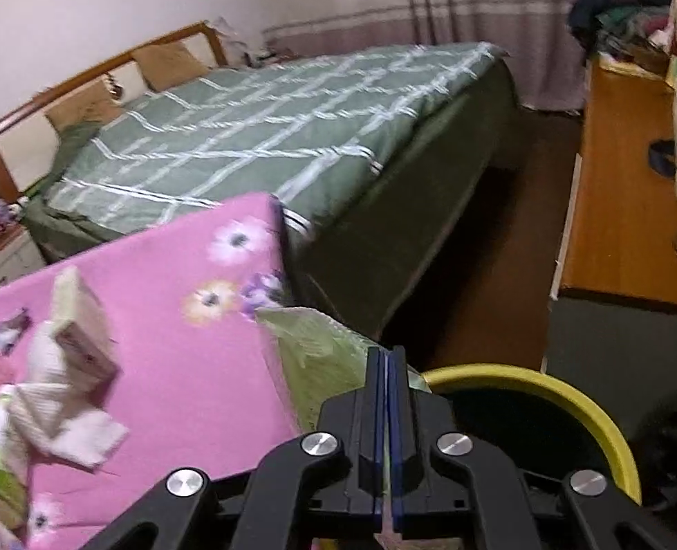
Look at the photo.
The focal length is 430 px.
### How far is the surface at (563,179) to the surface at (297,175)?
1.49 m.

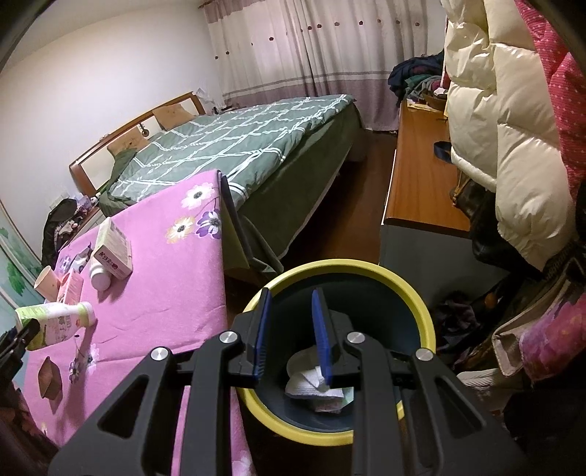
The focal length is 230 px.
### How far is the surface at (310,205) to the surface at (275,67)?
2.48 m.

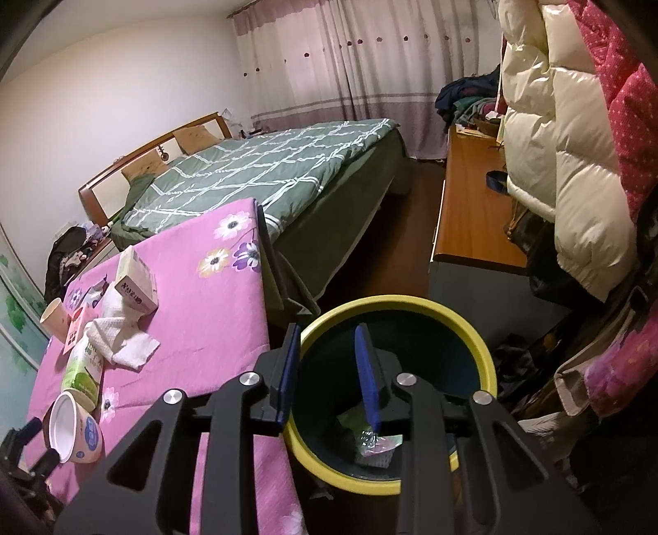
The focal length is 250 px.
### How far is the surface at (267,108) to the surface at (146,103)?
1.64 m.

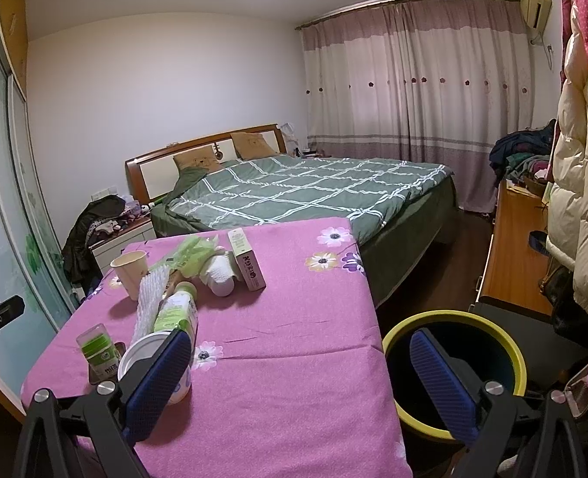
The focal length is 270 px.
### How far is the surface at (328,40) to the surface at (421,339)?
3.90 m.

